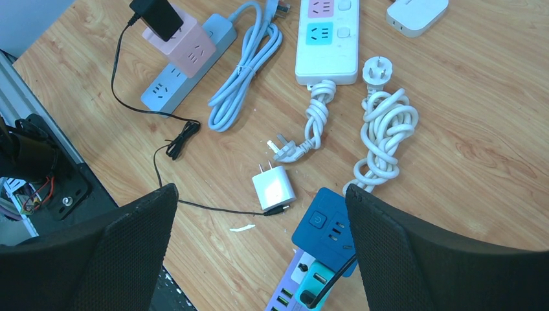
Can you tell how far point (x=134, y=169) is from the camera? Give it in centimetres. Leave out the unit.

41.3

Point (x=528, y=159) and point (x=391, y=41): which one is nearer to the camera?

point (x=528, y=159)

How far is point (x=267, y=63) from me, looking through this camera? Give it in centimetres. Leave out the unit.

40.7

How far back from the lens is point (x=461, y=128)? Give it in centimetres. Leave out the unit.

32.6

